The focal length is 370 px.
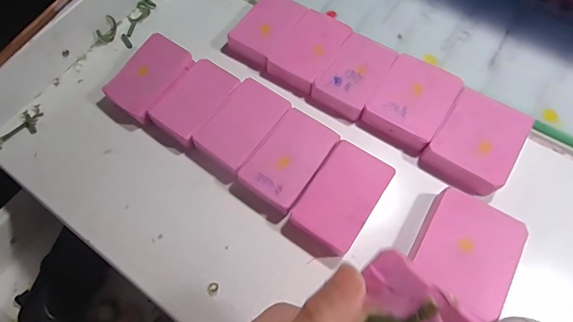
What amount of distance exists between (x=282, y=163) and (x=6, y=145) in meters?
0.227

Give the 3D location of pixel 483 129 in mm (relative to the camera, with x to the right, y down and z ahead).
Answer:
(142, -24, 280)

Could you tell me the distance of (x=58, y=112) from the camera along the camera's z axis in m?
0.296

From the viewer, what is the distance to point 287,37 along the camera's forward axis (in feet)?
1.024

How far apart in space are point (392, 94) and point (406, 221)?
96 mm

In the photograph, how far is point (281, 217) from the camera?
26.4 cm

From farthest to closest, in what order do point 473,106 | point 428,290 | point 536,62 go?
point 536,62 > point 473,106 > point 428,290

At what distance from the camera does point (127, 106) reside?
10.89 inches

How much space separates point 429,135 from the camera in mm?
277

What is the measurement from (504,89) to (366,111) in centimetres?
11.4

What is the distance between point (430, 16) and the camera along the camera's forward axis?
339 millimetres

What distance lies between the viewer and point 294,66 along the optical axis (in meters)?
0.300

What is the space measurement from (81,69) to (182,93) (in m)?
0.111

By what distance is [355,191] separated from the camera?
0.253 meters

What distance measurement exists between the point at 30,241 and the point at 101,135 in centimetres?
14.3

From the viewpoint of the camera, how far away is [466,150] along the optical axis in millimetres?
274

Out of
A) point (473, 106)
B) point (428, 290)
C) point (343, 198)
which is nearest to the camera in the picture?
point (428, 290)

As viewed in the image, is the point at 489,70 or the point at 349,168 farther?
the point at 489,70

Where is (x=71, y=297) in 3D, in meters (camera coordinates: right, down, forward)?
(-0.190, 0.121, 0.316)

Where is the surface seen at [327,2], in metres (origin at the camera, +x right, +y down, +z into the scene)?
(0.038, -0.148, 0.341)

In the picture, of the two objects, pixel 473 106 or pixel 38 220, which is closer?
pixel 473 106

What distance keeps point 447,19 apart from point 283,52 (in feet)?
0.503

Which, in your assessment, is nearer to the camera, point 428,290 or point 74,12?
point 428,290
